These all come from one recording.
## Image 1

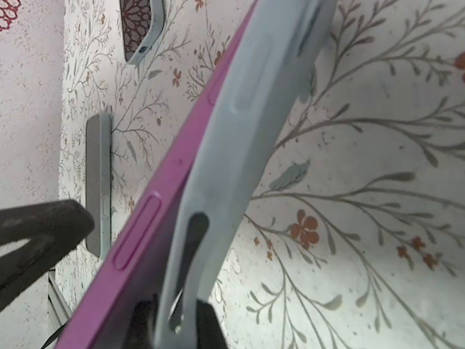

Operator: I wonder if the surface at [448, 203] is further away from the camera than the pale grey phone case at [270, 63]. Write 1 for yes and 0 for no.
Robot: 1
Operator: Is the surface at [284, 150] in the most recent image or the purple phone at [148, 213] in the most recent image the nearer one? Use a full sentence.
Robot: The purple phone at [148, 213] in the most recent image is the nearer one.
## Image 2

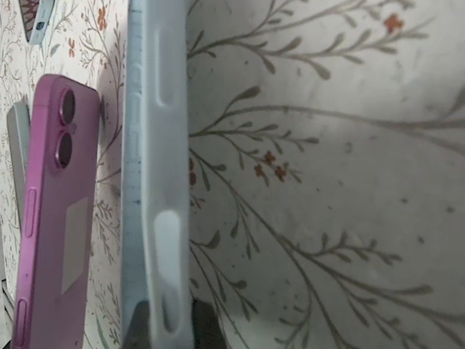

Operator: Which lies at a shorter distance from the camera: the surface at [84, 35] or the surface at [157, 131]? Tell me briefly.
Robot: Going with the surface at [157, 131].
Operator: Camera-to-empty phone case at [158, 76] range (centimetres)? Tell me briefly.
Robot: About 7.8 centimeters.
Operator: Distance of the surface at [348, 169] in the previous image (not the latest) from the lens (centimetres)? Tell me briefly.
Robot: Looks like 15.3 centimeters.
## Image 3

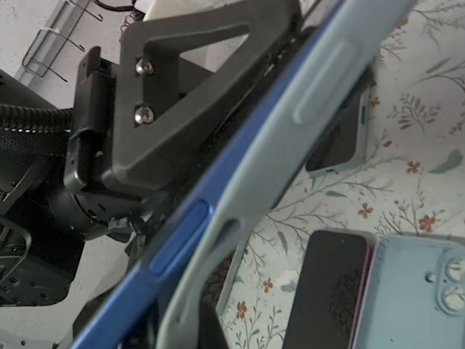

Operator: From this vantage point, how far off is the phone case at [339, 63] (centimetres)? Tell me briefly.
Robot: Maybe 7.7 centimeters.
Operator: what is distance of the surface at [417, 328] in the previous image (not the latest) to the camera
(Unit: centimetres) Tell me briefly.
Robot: Roughly 9.4 centimeters.
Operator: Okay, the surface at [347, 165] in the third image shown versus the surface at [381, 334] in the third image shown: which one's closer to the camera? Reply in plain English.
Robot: The surface at [381, 334] in the third image shown, I think.
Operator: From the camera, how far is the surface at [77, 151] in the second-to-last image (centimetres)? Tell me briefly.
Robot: I'd say 17.2 centimeters.
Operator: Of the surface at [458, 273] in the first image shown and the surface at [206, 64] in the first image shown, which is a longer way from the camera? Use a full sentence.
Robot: The surface at [206, 64] in the first image shown is the more distant one.
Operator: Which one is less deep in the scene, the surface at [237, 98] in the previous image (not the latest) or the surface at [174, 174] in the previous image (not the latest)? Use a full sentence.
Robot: The closer one is the surface at [174, 174] in the previous image (not the latest).
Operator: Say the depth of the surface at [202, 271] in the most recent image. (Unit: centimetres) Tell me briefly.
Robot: I'd estimate 8.0 centimeters.
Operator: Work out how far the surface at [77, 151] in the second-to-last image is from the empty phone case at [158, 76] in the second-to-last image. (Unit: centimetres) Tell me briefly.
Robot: 11.2 centimeters
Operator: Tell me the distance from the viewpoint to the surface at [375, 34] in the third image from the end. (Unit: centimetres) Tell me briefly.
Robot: It's 13.9 centimeters away.
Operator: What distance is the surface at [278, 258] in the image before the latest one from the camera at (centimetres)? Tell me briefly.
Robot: Looks like 12.2 centimeters.
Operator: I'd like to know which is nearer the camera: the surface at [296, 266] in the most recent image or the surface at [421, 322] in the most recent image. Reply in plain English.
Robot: The surface at [421, 322] in the most recent image, it seems.
